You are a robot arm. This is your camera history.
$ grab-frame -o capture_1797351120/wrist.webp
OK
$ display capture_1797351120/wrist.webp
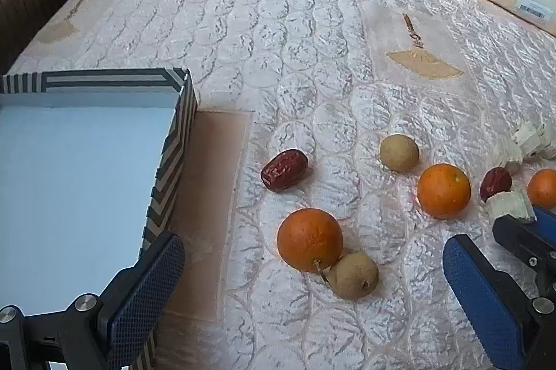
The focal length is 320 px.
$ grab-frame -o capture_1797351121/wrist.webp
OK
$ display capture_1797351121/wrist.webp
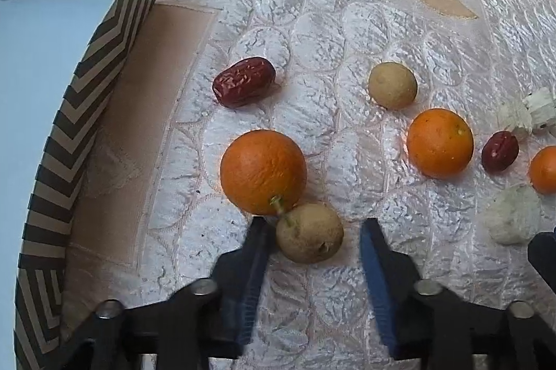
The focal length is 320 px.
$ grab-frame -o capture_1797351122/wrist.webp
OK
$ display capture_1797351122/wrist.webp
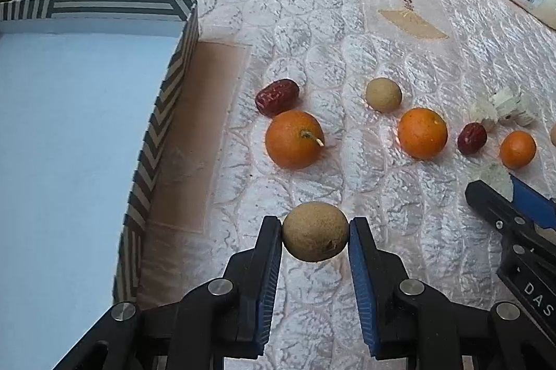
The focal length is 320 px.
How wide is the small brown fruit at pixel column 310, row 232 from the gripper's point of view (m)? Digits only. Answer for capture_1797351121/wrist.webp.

0.025

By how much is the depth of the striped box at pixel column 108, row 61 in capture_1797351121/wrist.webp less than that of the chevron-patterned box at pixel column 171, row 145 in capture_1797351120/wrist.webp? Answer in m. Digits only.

0.045

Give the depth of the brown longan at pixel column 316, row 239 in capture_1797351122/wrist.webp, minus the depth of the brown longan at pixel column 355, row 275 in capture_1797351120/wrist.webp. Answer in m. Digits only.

-0.034

